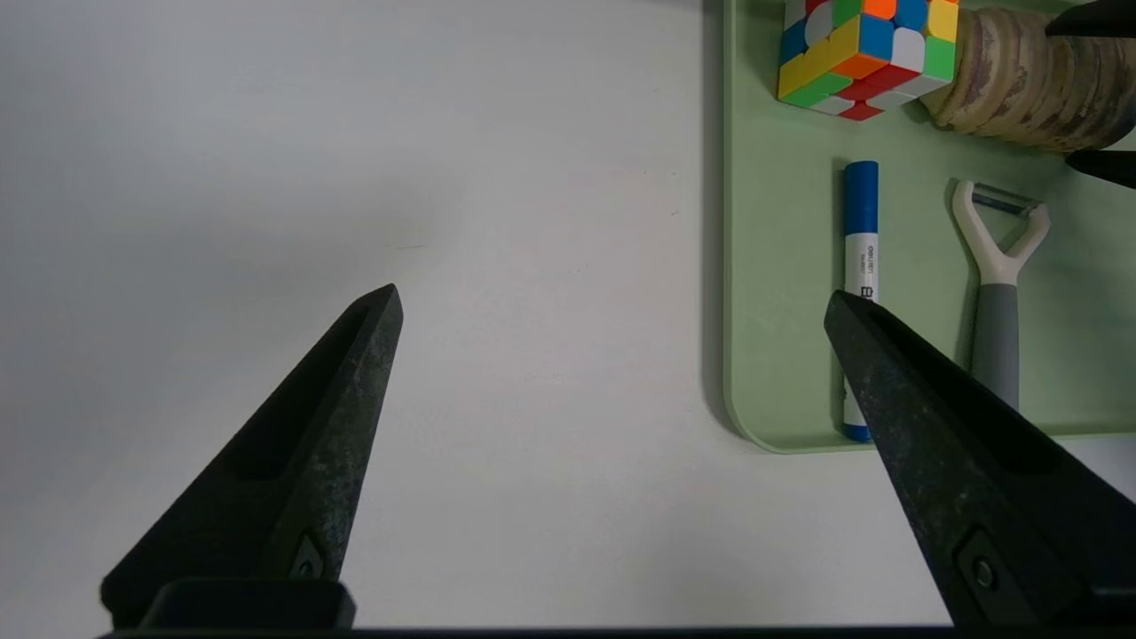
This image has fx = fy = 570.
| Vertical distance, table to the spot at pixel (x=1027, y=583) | 0.201 meters |
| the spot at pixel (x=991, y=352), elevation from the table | 0.016 meters |
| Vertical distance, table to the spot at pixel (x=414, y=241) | 0.000 meters |
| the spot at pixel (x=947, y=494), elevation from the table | 0.187 meters |
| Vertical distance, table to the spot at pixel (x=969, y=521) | 0.191 meters |
